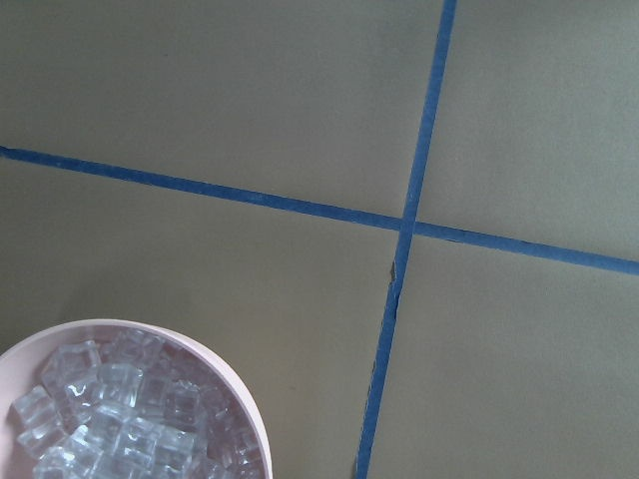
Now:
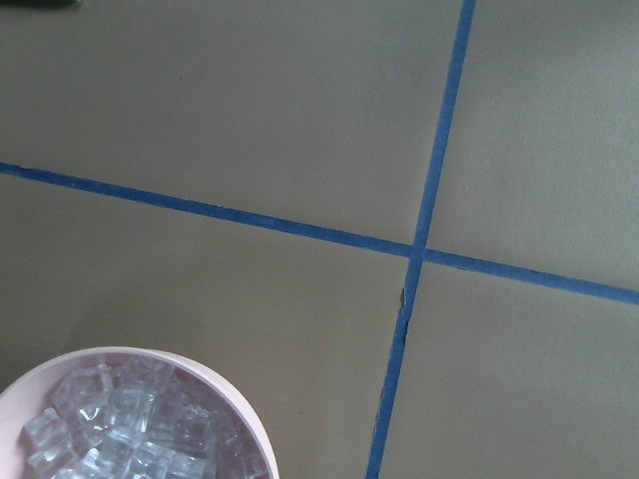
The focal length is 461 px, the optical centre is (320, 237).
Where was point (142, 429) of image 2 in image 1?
[131, 404]
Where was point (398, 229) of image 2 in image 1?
[388, 202]
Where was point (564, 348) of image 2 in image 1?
[556, 318]
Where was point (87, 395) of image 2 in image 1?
[75, 372]
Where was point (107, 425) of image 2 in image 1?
[95, 400]
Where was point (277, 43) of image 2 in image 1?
[262, 17]
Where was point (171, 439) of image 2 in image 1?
[161, 415]
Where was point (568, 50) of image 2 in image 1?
[556, 19]
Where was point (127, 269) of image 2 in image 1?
[115, 248]
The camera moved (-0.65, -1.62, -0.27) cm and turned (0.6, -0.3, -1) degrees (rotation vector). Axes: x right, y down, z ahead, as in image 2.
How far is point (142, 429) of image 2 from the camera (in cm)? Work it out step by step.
Match in image 1: (131, 404)
Lens distortion: small
Without the rotation = (131, 404) rotated by (-0.6, 0.3, 1) degrees = (130, 406)
Parallax in y = 406 - 429 = -23 px
Pixels from centre = 406 - 237 = 169 px
Depth = (focal length * move down - pixels from centre * move ahead) / parallax = (461 * (-1.62) - 169 * (-0.27)) / (-23) = (-746.82 - (-45.63)) / (-23) = -701.19 / (-23) = 30.5 cm
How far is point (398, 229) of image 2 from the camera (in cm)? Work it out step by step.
Match in image 1: (388, 202)
Lens distortion: small
Without the rotation = (388, 202) rotated by (-0.6, 0.3, 1) degrees = (391, 208)
Parallax in y = 208 - 229 = -21 px
Pixels from centre = 208 - 237 = -29 px
Depth = (focal length * move down - pixels from centre * move ahead) / parallax = (461 * (-1.62) - (-29) * (-0.27)) / (-21) = (-746.82 - 7.83) / (-21) = -754.65 / (-21) = 35.9 cm
